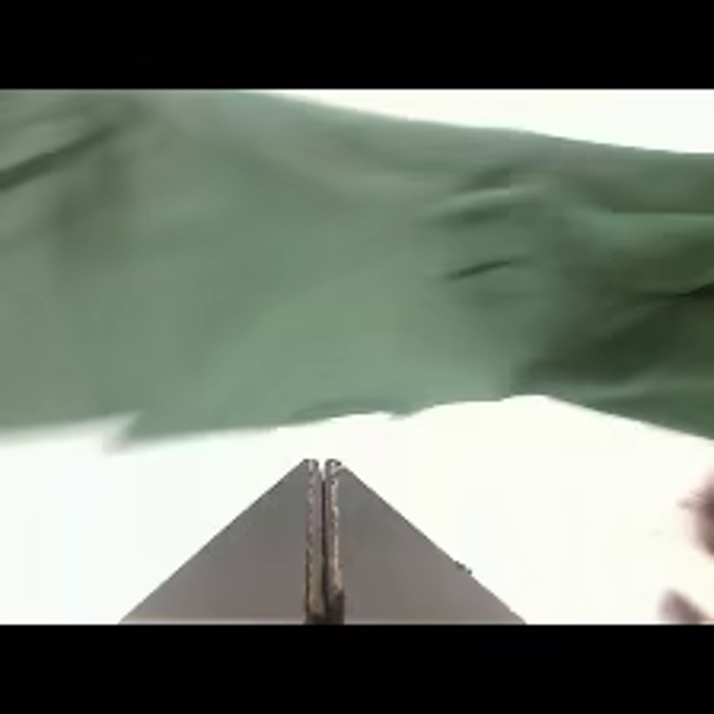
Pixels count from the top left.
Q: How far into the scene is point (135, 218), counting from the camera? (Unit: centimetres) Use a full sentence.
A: The range from the camera to point (135, 218) is 32.1cm.
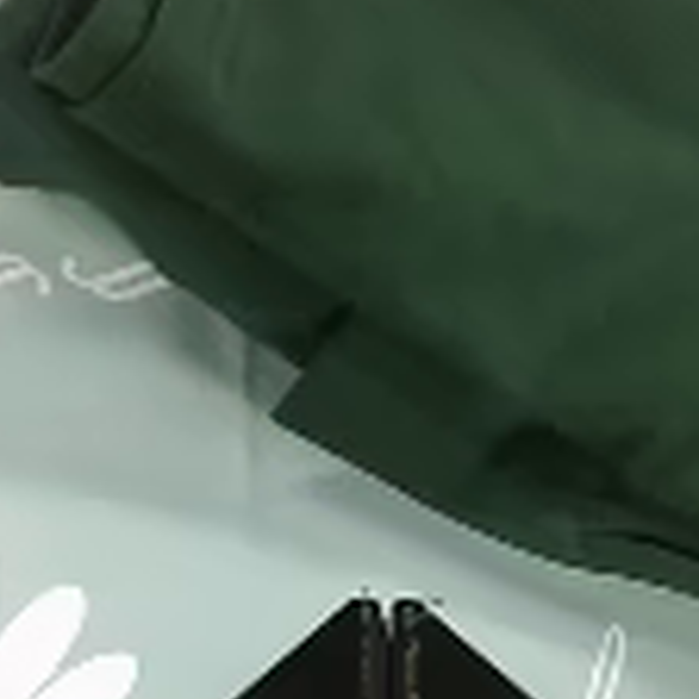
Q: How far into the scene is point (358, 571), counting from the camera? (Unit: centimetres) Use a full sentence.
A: The range from the camera to point (358, 571) is 34.9cm.
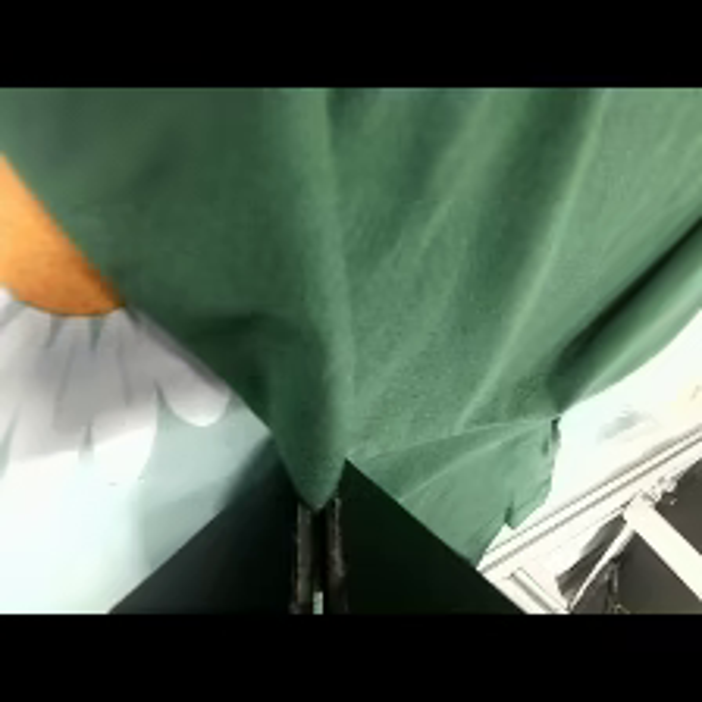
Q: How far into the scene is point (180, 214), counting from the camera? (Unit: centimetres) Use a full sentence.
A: The range from the camera to point (180, 214) is 11.7cm.
